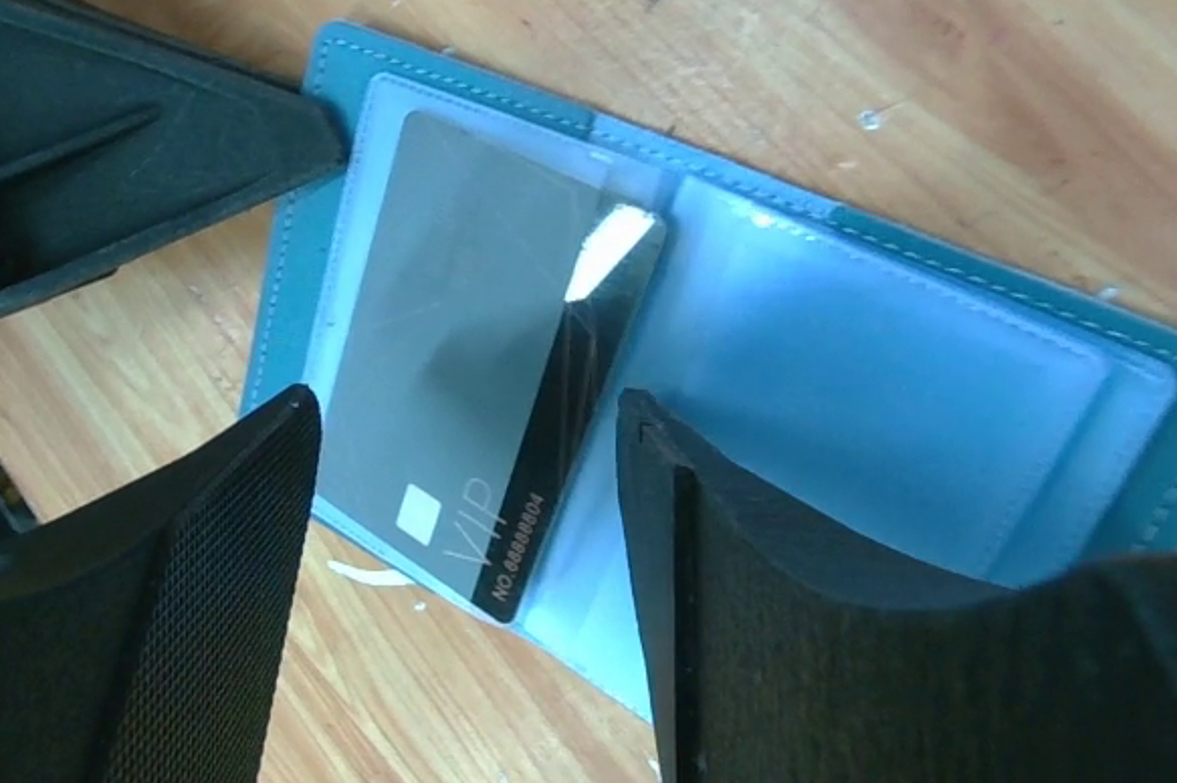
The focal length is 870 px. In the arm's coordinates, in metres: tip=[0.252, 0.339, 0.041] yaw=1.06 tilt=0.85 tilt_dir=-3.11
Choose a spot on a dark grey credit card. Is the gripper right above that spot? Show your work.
Dark grey credit card: at (513, 259)
Going straight down, the gripper lands at: (507, 391)
Gap right in the picture: about 0.002 m
Gap up in the picture: about 0.024 m
Picture right, in the arm's axes = (cos(yaw), sin(yaw)) = (cos(1.06), sin(1.06)) = (0.489, 0.872)
Picture up, in the arm's axes = (-sin(yaw), cos(yaw)) = (-0.872, 0.489)
Move = gap right * picture right + gap up * picture up = 0.002 * (0.489, 0.872) + 0.024 * (-0.872, 0.489) = (-0.020, 0.013) m
Goal = tip + move = (0.252, 0.339) + (-0.020, 0.013) = (0.232, 0.352) m
Length of the move = sqrt((-0.020)^2 + 0.013^2) = 0.024 m
Lined up (within 0.02 m)? 0.024 >= 0.02, so no
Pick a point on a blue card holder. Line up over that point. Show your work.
Blue card holder: at (1024, 426)
Going straight down, the gripper lands at: (507, 391)
Gap right in the picture: about 0.082 m
Gap up in the picture: about 0.006 m (as if seen from straight overhead; perspective puts the point's pixel below the landing spot)
Picture right, in the arm's axes = (cos(yaw), sin(yaw)) = (cos(1.06), sin(1.06)) = (0.489, 0.872)
Picture up, in the arm's axes = (-sin(yaw), cos(yaw)) = (-0.872, 0.489)
Move = gap right * picture right + gap up * picture up = 0.082 * (0.489, 0.872) + 0.006 * (-0.872, 0.489) = (0.035, 0.074) m
Goal = tip + move = (0.252, 0.339) + (0.035, 0.074) = (0.287, 0.413) m
Length of the move = sqrt(0.035^2 + 0.074^2) = 0.082 m
Lined up already (within 0.02 m)? 0.082 >= 0.02, so no
